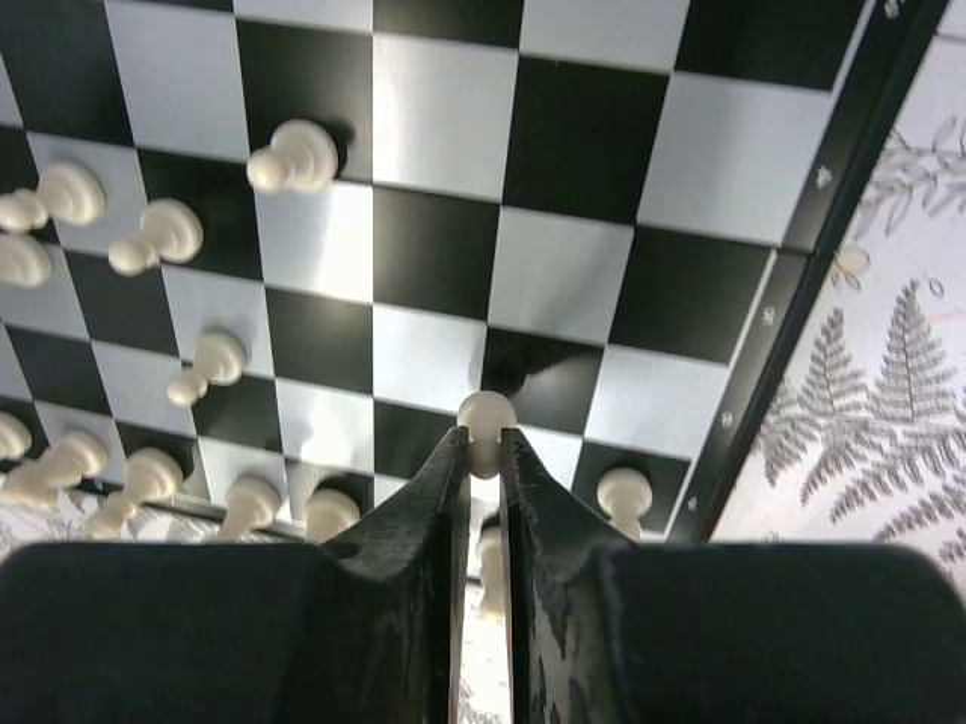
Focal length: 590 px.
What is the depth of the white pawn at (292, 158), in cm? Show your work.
True size ≈ 1.6 cm
Endpoints: (292, 121), (292, 189)
Apparent size = 189 - 121 = 68 px
Depth = focal length · true size / apparent size = 590 · 1.6 / 68 = 13.9 cm
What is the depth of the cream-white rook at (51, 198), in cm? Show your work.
True size ≈ 1.4 cm
Endpoints: (48, 167), (53, 218)
Apparent size = √((53 - 48)² + (218 - 167)²) = 51 px
Depth = focal length · true size / apparent size = 590 · 1.4 / 51 = 16.2 cm
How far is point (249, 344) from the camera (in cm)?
17.6
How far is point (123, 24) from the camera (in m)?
0.134
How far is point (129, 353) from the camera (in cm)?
18.7
